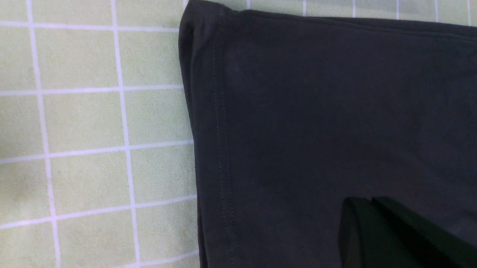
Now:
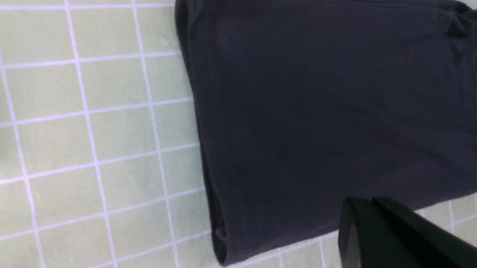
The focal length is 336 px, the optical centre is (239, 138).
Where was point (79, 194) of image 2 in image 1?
[110, 240]
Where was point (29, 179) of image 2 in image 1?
[57, 221]
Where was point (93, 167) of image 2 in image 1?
[129, 210]
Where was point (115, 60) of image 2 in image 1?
[164, 89]
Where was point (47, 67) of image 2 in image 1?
[88, 95]
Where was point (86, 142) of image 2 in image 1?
[124, 181]
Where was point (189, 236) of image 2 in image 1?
out of view
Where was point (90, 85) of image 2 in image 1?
[133, 117]
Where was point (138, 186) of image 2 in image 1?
[176, 234]
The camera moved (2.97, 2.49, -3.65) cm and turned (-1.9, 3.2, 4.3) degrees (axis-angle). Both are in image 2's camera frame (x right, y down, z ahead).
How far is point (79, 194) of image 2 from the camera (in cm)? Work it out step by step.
In image 1: (110, 240)
Lens distortion: small
With the camera's turn undone = (110, 240) rotated by (1.9, -3.2, -4.3) degrees = (97, 240)
Shift in y = 240 - 194 = 46 px
Pixels from centre = 240 - 138 = 102 px
Depth = (focal length × move down - pixels from centre × move ahead) / shift = (336 × 2.49 - 102 × (-3.65)) / 46 = (836.64 - (-372.3)) / 46 = 1208.94 / 46 = 26.3 cm
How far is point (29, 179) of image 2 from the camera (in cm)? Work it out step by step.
In image 1: (57, 221)
Lens distortion: small
With the camera's turn undone = (57, 221) rotated by (1.9, -3.2, -4.3) degrees = (40, 226)
Shift in y = 226 - 179 = 47 px
Pixels from centre = 226 - 138 = 88 px
Depth = (focal length × move down - pixels from centre × move ahead) / shift = (336 × 2.49 - 88 × (-3.65)) / 47 = (836.64 - (-321.2)) / 47 = 1157.84 / 47 = 24.6 cm
